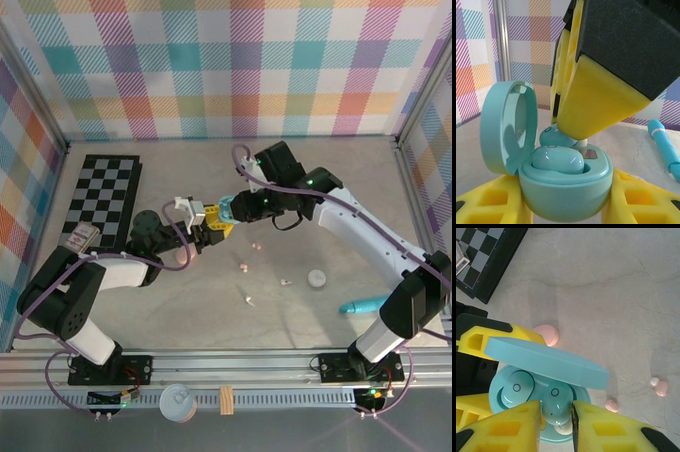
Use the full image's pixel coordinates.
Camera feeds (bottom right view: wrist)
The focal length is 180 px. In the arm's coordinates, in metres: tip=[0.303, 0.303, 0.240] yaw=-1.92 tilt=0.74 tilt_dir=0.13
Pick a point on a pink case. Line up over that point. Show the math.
Pink case: at (547, 334)
Where the gripper would land: (556, 409)
Offset right in the picture: about -0.099 m
Offset up in the picture: about 0.088 m
Picture right, in the arm's axes = (cos(yaw), sin(yaw)) = (cos(-1.92), sin(-1.92)) = (-0.342, -0.940)
Picture up, in the arm's axes = (-sin(yaw), cos(yaw)) = (0.940, -0.342)
Move = offset right * picture right + offset up * picture up = -0.099 * (-0.342, -0.940) + 0.088 * (0.940, -0.342) = (0.117, 0.063) m
Target = tip + move = (0.303, 0.303) + (0.117, 0.063) = (0.420, 0.366) m
Length of the move = sqrt(0.117^2 + 0.063^2) = 0.133 m
Already lined up (within 0.02 m)? 0.133 >= 0.02, so no
